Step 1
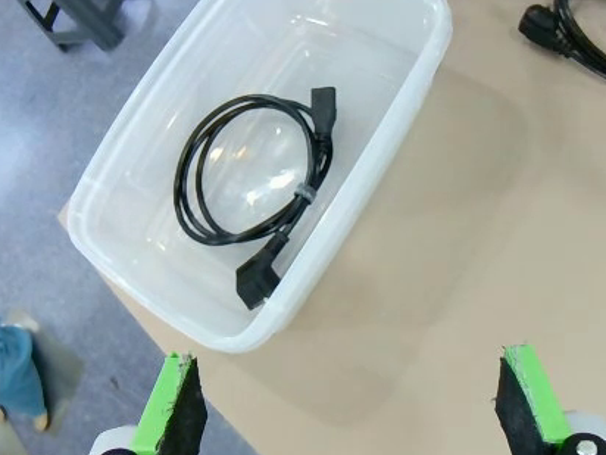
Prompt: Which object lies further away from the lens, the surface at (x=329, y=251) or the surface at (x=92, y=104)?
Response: the surface at (x=92, y=104)

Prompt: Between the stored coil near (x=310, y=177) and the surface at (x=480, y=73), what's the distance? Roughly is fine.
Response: 20cm

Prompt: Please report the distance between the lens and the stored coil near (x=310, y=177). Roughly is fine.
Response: 45cm

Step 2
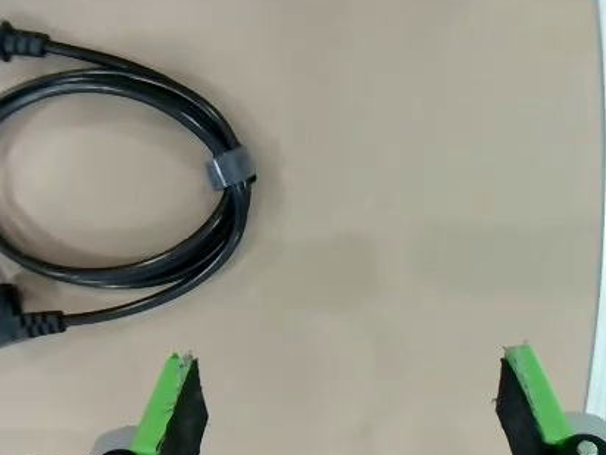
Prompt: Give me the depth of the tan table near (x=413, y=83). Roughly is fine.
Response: 23cm

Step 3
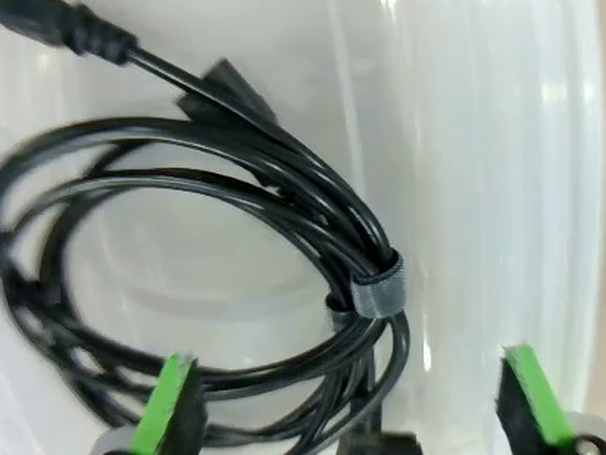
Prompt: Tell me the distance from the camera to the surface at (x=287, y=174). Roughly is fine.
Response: 17cm

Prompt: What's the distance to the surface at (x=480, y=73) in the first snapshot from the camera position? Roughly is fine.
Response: 48cm

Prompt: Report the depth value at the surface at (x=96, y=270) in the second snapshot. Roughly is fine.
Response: 24cm

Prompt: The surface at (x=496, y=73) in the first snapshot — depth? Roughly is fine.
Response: 48cm

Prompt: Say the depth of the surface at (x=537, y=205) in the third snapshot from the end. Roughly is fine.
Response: 44cm

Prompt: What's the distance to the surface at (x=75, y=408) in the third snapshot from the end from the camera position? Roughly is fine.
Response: 154cm

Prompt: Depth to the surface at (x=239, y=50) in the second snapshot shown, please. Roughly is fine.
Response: 23cm

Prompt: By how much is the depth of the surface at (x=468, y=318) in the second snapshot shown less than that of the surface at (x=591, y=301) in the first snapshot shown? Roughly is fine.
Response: 16cm

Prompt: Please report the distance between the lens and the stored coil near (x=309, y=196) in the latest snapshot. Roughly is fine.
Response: 17cm

